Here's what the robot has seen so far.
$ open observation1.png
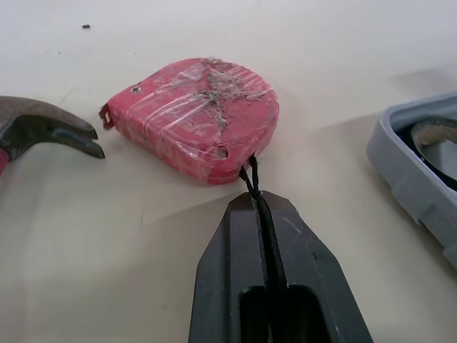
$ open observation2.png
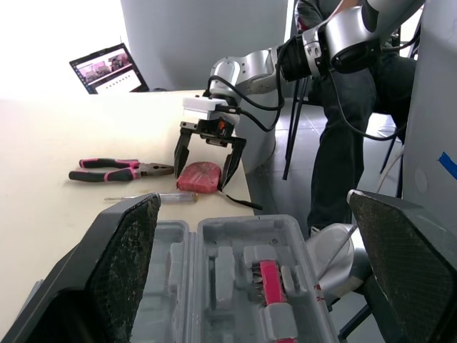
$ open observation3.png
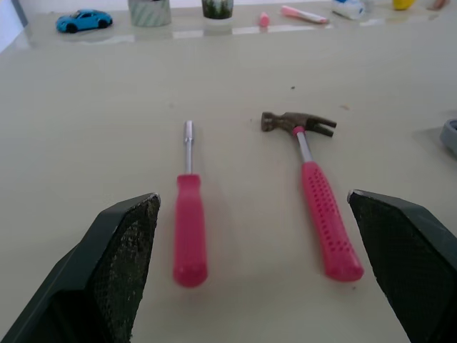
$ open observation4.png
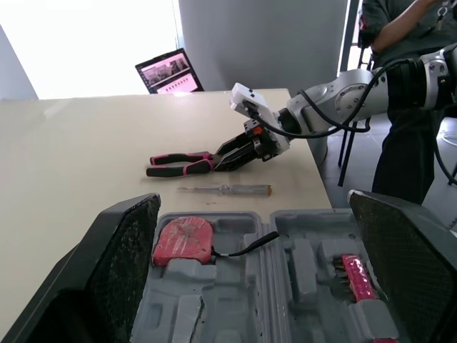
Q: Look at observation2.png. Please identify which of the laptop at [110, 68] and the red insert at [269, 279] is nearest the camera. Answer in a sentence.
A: It looks like the red insert is nearer.
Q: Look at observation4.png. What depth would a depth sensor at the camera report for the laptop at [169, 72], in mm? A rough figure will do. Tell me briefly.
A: Roughly 974mm.
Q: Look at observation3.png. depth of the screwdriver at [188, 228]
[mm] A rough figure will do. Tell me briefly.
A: Close to 165mm.
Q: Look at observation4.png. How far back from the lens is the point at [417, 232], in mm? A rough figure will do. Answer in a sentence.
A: I'd say 67mm.
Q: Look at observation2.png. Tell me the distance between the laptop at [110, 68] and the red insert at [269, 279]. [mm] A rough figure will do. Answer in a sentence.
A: The distance is about 922mm.
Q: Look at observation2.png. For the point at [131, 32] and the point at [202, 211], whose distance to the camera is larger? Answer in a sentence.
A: The point at [131, 32], it's more distant.
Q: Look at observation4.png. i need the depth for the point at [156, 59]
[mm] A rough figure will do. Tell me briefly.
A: Close to 951mm.
